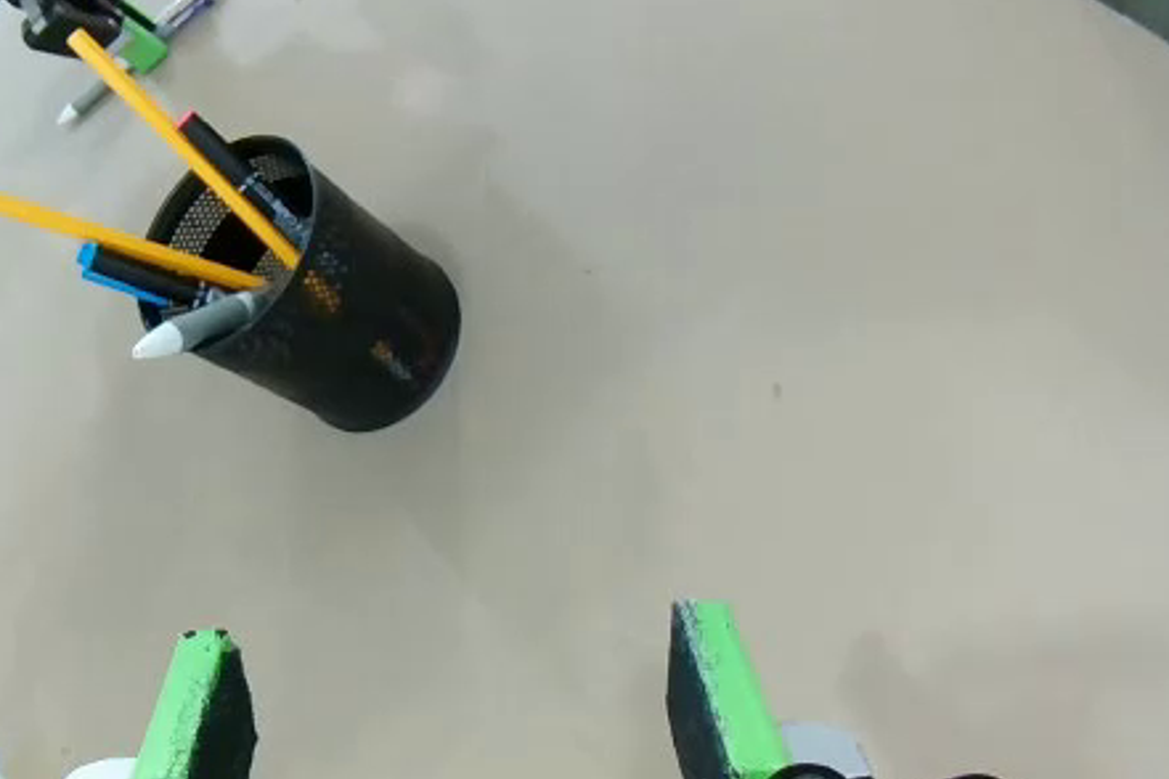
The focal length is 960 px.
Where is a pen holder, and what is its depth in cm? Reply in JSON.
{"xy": [356, 332], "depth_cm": 33.3}
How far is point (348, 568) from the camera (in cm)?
37.4
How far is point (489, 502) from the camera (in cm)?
35.2
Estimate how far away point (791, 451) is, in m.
0.30
